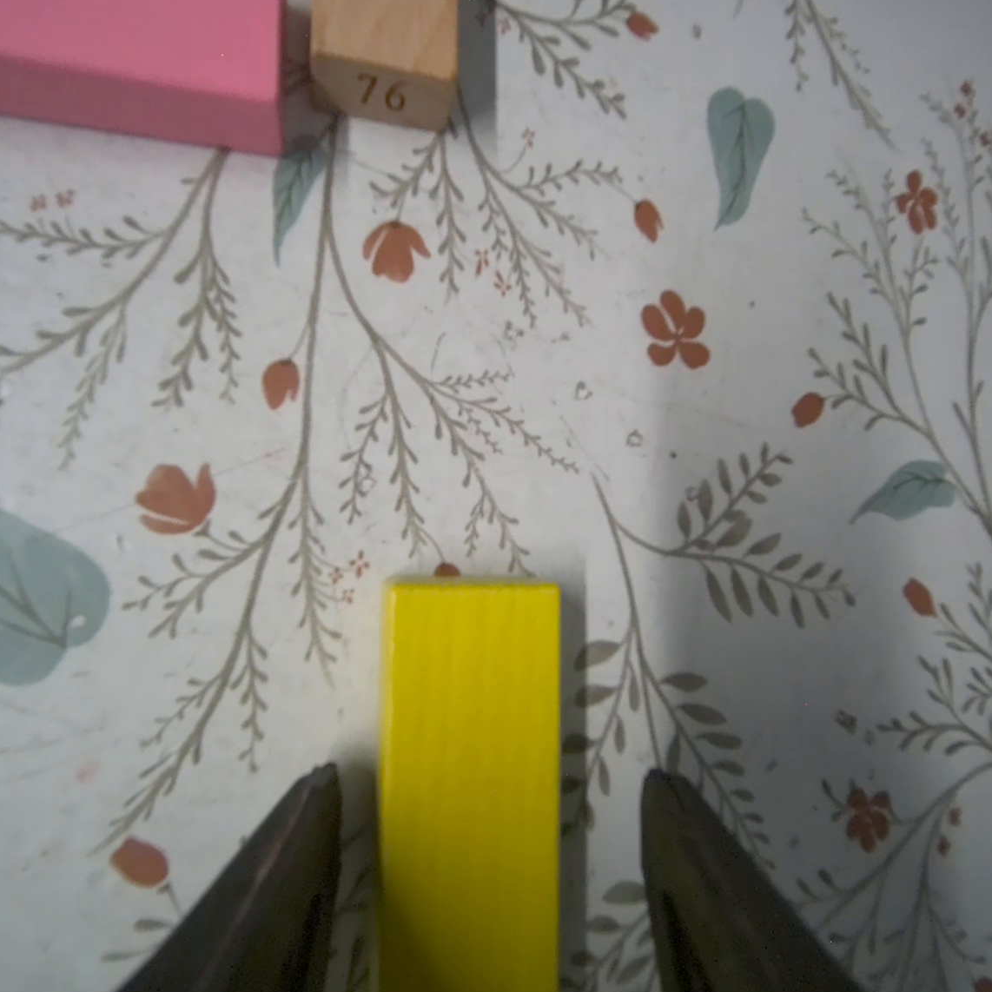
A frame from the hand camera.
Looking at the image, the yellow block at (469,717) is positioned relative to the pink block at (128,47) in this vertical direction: down.
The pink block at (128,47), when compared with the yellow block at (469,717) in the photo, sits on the left.
